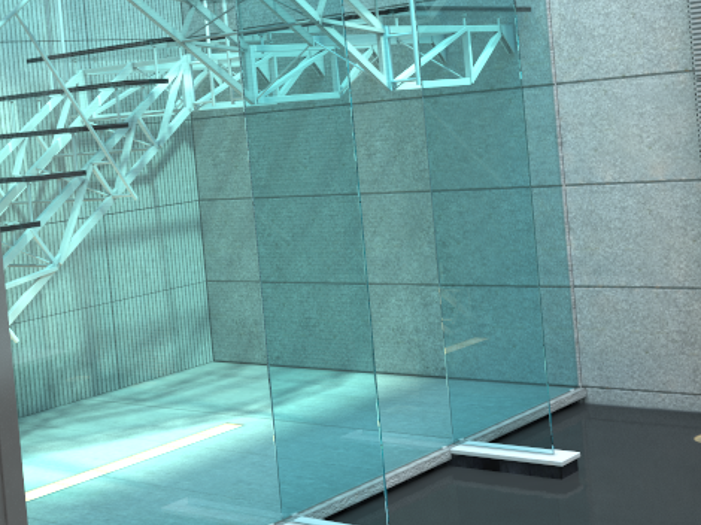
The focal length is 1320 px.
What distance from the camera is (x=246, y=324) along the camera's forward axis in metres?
3.82

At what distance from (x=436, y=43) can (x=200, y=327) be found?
1433 millimetres

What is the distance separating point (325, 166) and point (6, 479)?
1215 millimetres

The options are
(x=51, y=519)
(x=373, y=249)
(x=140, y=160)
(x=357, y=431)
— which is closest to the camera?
(x=51, y=519)

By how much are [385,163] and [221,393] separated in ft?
3.49

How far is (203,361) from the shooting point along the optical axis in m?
3.68

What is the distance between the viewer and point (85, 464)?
333 cm

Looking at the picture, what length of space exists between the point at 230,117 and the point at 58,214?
0.71 m

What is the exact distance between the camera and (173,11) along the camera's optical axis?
11.7ft

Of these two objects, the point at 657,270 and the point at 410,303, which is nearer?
the point at 410,303

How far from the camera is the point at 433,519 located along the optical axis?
4.08 meters

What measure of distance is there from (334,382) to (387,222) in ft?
2.63

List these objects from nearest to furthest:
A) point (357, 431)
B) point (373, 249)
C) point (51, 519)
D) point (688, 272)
point (51, 519) < point (357, 431) < point (373, 249) < point (688, 272)

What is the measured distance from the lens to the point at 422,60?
14.9ft

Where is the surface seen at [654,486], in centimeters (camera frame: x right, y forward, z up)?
(93, 427, -68)

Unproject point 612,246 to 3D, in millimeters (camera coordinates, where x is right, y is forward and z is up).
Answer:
(1009, 5287, 67)

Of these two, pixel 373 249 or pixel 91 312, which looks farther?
pixel 373 249

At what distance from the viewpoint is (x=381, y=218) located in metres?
4.36

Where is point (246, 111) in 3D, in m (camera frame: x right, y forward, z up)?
(-0.30, 3.81, 0.44)

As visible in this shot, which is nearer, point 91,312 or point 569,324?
point 91,312

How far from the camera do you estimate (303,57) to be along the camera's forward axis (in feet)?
12.0

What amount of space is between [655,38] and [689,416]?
141cm

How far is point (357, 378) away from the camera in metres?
3.71
